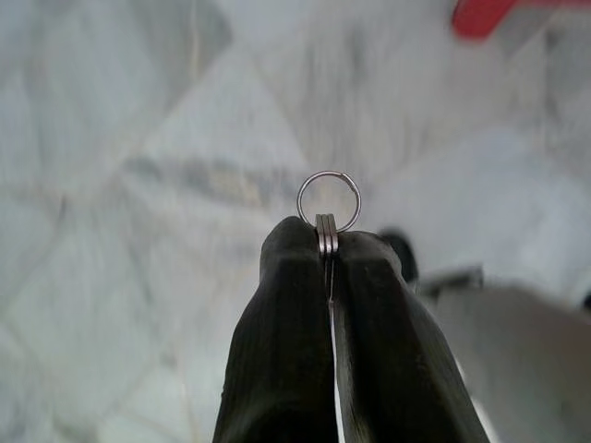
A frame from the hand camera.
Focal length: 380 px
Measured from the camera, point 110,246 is 0.747 m away.
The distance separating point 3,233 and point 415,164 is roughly 0.861 m.
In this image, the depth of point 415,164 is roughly 0.653 m.
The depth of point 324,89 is 0.685 m.
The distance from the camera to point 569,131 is 0.620 m.
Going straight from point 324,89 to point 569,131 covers 0.420 m.
